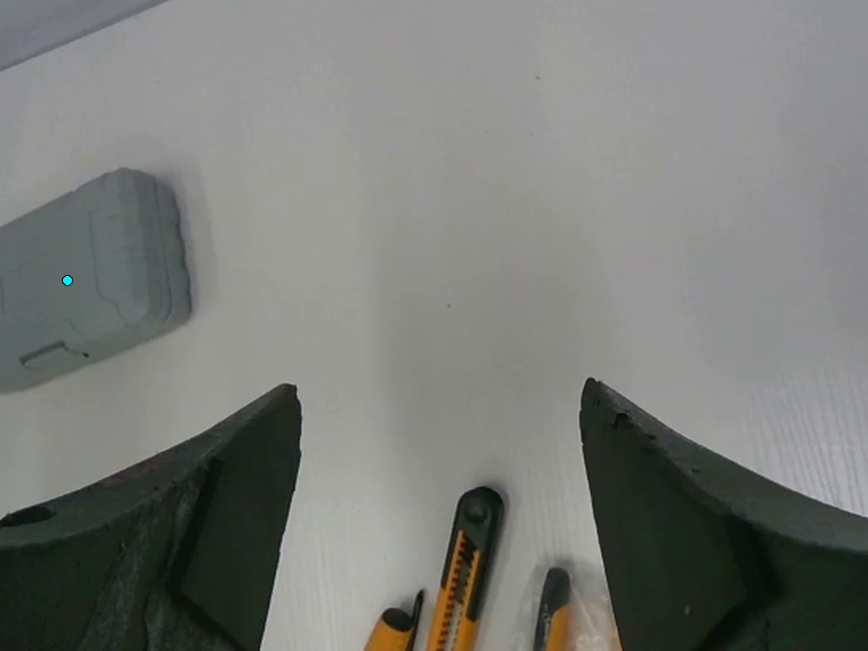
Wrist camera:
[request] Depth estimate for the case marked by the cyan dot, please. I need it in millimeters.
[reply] 436
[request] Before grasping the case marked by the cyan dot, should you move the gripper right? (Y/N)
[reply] N
